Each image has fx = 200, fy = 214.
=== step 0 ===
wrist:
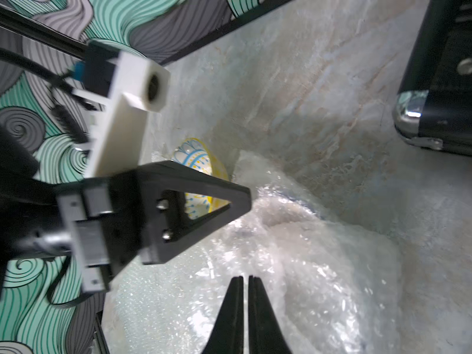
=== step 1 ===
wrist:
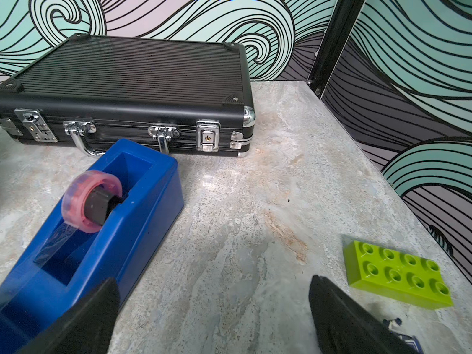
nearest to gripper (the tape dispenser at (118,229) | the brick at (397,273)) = tape dispenser
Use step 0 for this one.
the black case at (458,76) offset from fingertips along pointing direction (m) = 0.036
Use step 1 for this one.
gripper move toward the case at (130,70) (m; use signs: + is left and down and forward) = 0.110, -0.087, 0.239
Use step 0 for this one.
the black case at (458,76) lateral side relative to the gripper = right
